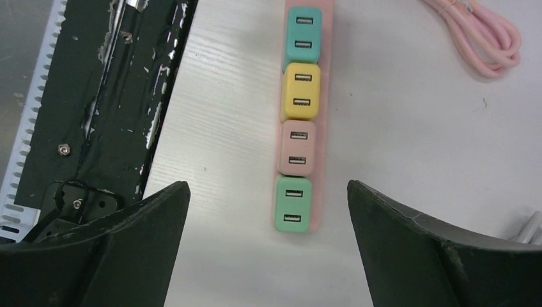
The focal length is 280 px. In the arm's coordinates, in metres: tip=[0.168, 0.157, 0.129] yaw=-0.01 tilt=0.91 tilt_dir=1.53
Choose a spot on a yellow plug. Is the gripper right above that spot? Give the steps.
Yellow plug: pixel (300, 108)
Going straight down, the gripper lands at: (263, 174)
Gap right in the picture ≈ 0.025 m
Gap up in the picture ≈ 0.051 m
Picture right, in the arm's axes = (cos(yaw), sin(yaw)) = (cos(-0.01), sin(-0.01)) = (1.000, -0.010)
Picture up, in the arm's axes = (-sin(yaw), cos(yaw)) = (0.010, 1.000)
Move = gap right · picture right + gap up · picture up = 0.025 · (1.000, -0.010) + 0.051 · (0.010, 1.000) = (0.026, 0.051) m
Goal = tip + move = (0.168, 0.157) + (0.026, 0.051) = (0.194, 0.208) m
Length of the move = √(0.026² + 0.051²) = 0.057 m
Lined up (within 0.02 m)? 0.057 ≥ 0.02, so no
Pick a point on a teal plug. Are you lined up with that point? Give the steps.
Teal plug: pixel (294, 187)
Going straight down, the gripper lands at: (263, 174)
Gap right in the picture ≈ 0.021 m
Gap up in the picture ≈ -0.005 m
Picture right, in the arm's axes = (cos(yaw), sin(yaw)) = (cos(-0.01), sin(-0.01)) = (1.000, -0.010)
Picture up, in the arm's axes = (-sin(yaw), cos(yaw)) = (0.010, 1.000)
Move = gap right · picture right + gap up · picture up = 0.021 · (1.000, -0.010) + (-0.005) · (0.010, 1.000) = (0.021, -0.005) m
Goal = tip + move = (0.168, 0.157) + (0.021, -0.005) = (0.189, 0.152) m
Length of the move = √(0.021² + (-0.005)²) = 0.022 m
Lined up (within 0.02 m)? 0.022 ≥ 0.02, so no
